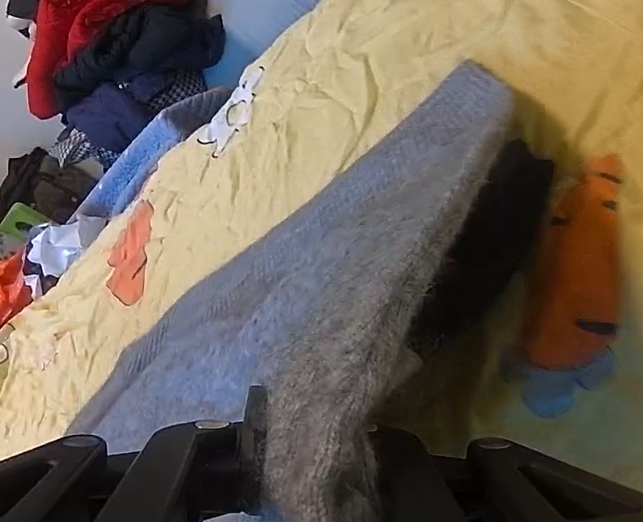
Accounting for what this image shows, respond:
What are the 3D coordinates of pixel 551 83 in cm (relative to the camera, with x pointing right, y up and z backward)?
(11.1, 8.4, -26.8)

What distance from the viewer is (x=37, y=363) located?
0.705m

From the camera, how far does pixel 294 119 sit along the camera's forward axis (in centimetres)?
47.9

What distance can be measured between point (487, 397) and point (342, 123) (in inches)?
10.38

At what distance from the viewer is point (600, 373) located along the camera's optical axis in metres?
0.181

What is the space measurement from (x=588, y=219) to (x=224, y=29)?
1.651 meters

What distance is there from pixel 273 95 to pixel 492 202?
361 mm

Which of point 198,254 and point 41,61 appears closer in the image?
point 198,254

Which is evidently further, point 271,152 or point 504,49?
point 271,152

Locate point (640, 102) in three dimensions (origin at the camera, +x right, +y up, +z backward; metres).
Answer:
(0.130, 0.064, -0.217)

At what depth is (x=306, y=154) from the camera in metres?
0.446

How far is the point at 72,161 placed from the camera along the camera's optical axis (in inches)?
65.94

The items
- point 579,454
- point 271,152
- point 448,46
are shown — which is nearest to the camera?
point 579,454

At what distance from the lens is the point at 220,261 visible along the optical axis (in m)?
0.471

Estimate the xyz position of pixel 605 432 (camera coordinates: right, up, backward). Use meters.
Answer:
(0.089, -0.053, -0.170)

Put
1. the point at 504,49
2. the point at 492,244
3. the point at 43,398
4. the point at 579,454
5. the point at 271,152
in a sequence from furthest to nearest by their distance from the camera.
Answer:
the point at 43,398 → the point at 271,152 → the point at 504,49 → the point at 492,244 → the point at 579,454

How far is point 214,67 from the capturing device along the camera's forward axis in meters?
1.712

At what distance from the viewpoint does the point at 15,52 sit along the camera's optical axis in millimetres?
2276

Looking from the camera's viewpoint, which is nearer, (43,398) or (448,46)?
(448,46)

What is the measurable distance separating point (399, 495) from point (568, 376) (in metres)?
0.136

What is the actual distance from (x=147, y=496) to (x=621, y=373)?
157mm

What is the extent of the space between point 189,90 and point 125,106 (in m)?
0.211

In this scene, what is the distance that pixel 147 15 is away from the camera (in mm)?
1548
